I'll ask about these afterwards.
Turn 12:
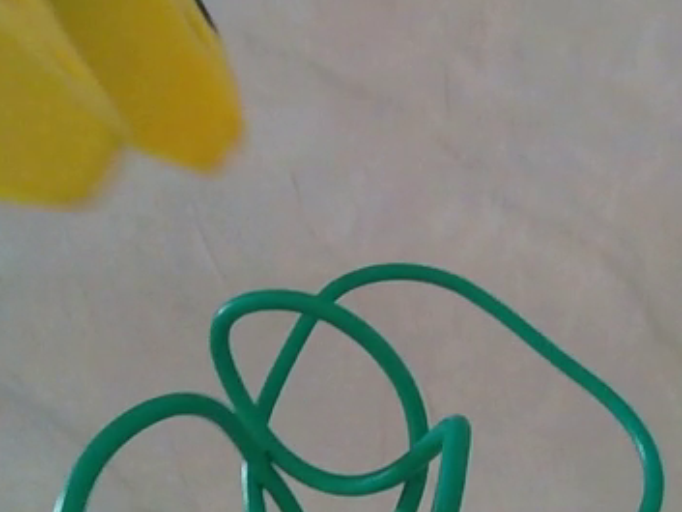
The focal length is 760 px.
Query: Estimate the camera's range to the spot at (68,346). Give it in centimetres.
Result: That's 34.5 cm.
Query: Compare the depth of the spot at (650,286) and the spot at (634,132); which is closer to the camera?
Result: the spot at (650,286)
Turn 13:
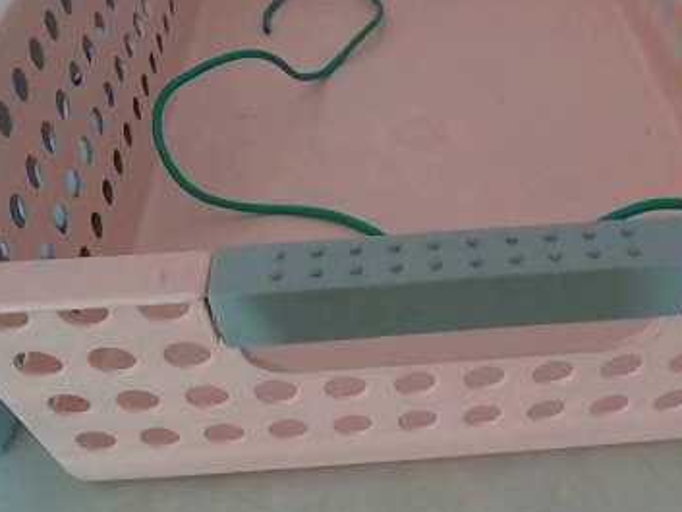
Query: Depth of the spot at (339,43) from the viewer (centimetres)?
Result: Close to 33.4 cm.
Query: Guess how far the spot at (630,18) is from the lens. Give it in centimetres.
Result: It's 32.0 cm away.
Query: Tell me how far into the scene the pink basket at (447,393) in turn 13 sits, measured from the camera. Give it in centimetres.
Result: About 15.8 cm from the camera.
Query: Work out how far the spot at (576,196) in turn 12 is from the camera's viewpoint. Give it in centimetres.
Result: I'd say 37.4 cm.
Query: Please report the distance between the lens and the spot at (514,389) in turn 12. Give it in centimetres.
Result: Roughly 30.4 cm from the viewpoint.
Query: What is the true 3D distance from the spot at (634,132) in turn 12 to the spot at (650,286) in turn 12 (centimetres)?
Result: Approximately 10.9 cm.
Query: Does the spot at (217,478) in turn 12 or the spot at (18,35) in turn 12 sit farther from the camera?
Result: Probably the spot at (217,478) in turn 12.
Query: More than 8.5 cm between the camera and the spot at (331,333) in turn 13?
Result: Yes
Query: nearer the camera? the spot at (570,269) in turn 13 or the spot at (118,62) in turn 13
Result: Looks like the spot at (570,269) in turn 13.
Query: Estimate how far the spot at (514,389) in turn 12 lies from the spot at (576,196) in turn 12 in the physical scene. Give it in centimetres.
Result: About 12.0 cm, straight-line.
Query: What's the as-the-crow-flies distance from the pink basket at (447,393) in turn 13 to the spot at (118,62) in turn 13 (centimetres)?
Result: roughly 17.2 cm
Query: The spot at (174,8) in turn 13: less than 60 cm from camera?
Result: Yes
